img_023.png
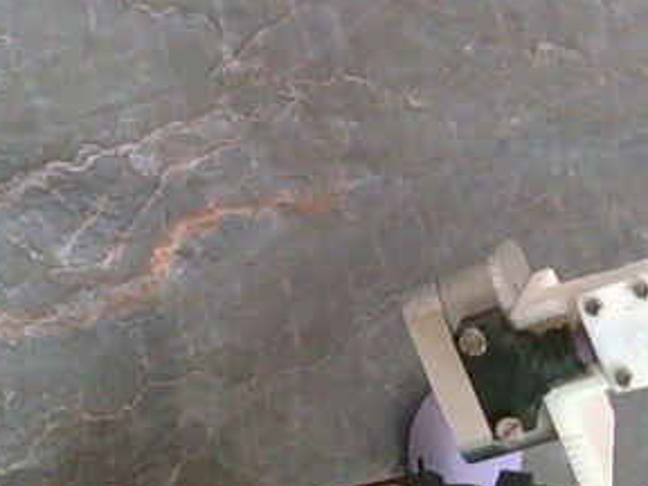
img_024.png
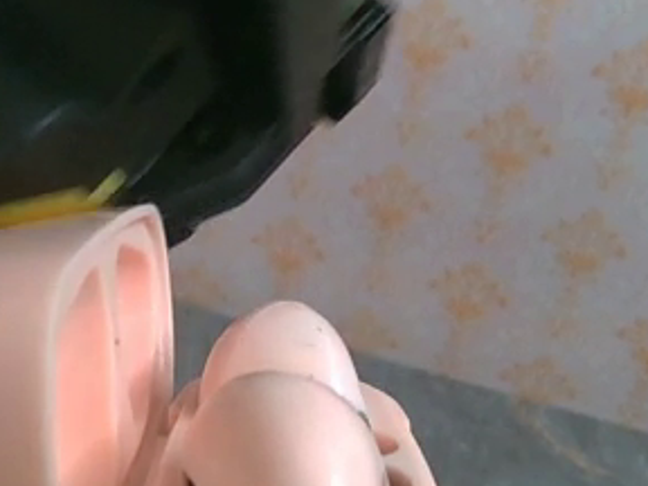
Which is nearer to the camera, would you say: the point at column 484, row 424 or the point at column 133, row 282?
The point at column 133, row 282
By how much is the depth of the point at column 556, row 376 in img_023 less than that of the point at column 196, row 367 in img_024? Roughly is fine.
17 inches
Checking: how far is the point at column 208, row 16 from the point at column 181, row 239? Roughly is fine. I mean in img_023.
3 inches
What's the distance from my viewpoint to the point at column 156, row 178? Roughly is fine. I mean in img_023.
10 inches
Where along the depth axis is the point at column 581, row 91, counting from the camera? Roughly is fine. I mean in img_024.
24 inches
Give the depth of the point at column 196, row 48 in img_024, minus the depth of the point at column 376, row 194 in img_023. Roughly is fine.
-10 inches
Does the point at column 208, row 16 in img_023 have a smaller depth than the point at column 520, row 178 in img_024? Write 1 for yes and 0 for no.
1
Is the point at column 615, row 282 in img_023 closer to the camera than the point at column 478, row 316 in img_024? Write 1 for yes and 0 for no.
1
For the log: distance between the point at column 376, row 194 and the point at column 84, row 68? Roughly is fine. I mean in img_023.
5 inches
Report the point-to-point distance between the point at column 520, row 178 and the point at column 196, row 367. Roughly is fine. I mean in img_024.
10 inches
